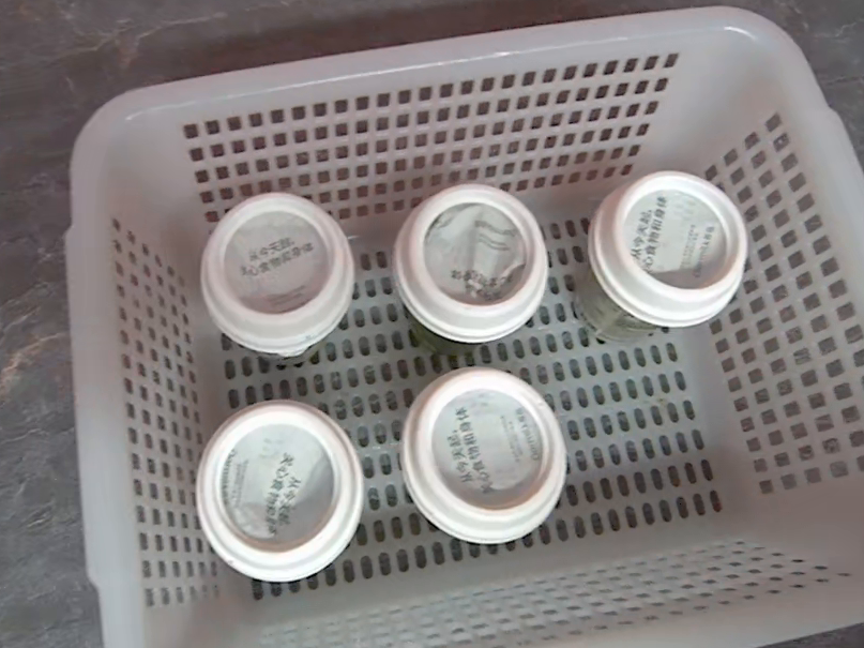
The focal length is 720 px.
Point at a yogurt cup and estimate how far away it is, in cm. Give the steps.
Position in the image: (487, 458)
Edges: (402, 455), (565, 455)
Size in the image = 565 - 402 = 163 px
Physical size ≈ 6.9 cm
Depth = focal length * physical size / size in the image = 720 * 6.9 / 163 = 30.5 cm
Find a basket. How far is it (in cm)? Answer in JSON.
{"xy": [766, 512], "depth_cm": 37.2}
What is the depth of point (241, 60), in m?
0.461
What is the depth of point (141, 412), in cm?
31.4
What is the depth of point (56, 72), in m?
0.457
